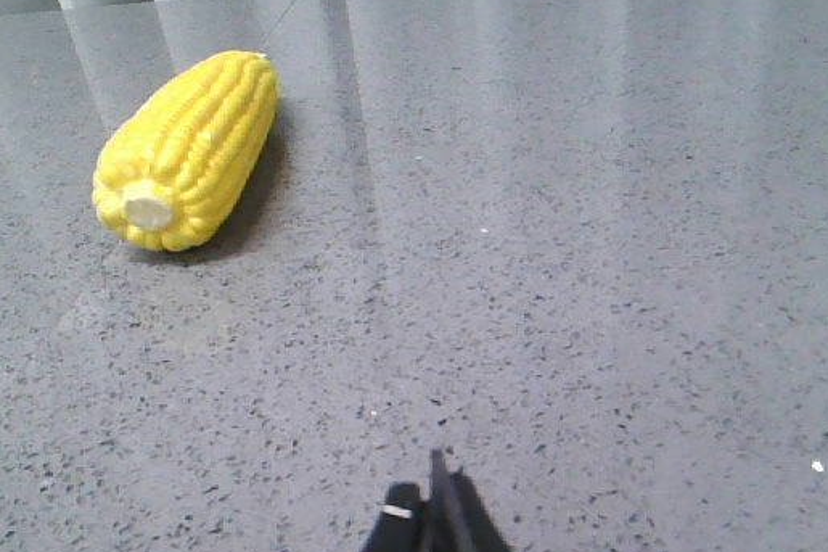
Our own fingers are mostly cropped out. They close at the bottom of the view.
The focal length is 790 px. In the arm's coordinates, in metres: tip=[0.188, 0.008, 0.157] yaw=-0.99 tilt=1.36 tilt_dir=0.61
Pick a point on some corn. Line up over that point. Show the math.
Corn: pixel (172, 169)
Where the gripper would land: below the picture
Error right in the picture ≈ -0.093 m
Error up in the picture ≈ 0.187 m
Picture right, in the arm's axes = (cos(yaw), sin(yaw)) = (cos(-0.99), sin(-0.99)) = (0.549, -0.836)
Picture up, in the arm's axes = (-sin(yaw), cos(yaw)) = (0.836, 0.549)
Move = error right × picture right + error up × picture up = -0.093 × (0.549, -0.836) + 0.187 × (0.836, 0.549) = (0.105, 0.180) m
Goal = tip + move = (0.188, 0.008) + (0.105, 0.180) = (0.293, 0.188) m
Length of the move = √(0.105² + 0.180²) = 0.208 m
Lined up already (within 0.02 m)? 0.208 ≥ 0.02, so no
